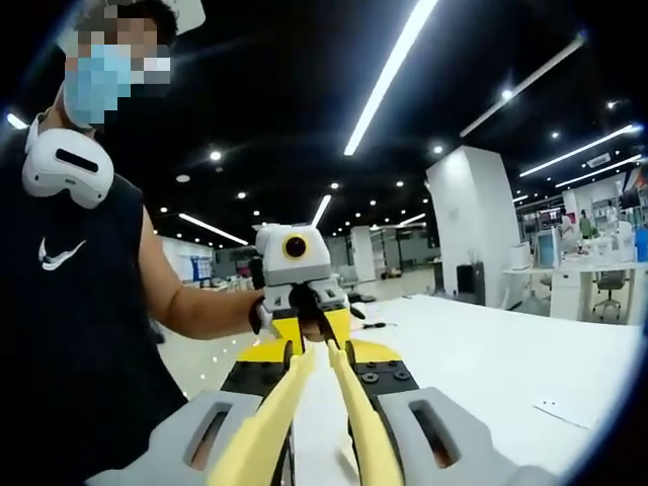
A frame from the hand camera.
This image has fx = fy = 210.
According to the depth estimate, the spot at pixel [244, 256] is 5.80m from the camera.
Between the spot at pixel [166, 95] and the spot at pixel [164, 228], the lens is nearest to the spot at pixel [166, 95].
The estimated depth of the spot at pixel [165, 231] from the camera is 4.79m.
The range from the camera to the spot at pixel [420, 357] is 0.70m.
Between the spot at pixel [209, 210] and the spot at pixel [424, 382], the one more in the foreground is the spot at pixel [424, 382].
